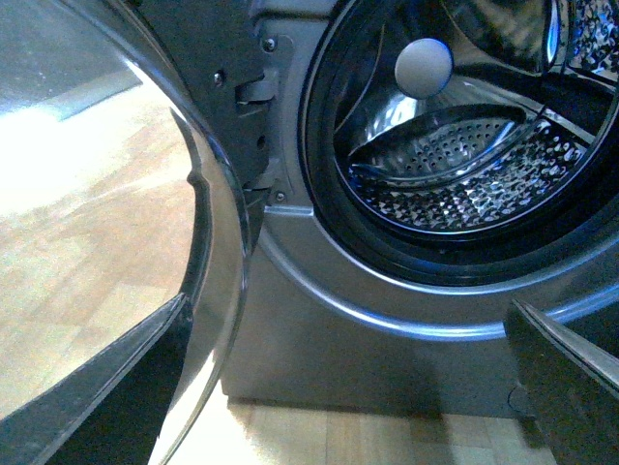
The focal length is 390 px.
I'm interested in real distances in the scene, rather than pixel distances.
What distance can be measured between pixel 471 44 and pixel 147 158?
701 millimetres

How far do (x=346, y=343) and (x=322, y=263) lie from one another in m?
0.141

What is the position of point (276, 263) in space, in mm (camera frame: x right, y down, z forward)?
(-39, 30, 458)

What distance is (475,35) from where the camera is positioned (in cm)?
69.6

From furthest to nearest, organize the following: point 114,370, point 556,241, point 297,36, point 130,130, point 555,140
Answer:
point 555,140, point 556,241, point 297,36, point 130,130, point 114,370

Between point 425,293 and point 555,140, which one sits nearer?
point 425,293

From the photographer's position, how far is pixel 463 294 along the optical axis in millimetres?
479

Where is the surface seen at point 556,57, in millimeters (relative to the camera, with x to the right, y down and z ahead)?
(452, -329, 698)

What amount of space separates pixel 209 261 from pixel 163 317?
196mm

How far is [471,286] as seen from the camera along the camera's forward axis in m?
0.480

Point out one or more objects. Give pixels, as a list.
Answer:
- door glass (96,194)

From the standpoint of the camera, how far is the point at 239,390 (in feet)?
2.058

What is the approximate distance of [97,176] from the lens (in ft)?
0.712

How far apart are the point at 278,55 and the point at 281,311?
31.0cm

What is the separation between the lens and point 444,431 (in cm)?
61.7

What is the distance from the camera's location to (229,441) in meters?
0.597

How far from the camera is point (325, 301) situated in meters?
0.491

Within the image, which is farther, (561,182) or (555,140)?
(555,140)
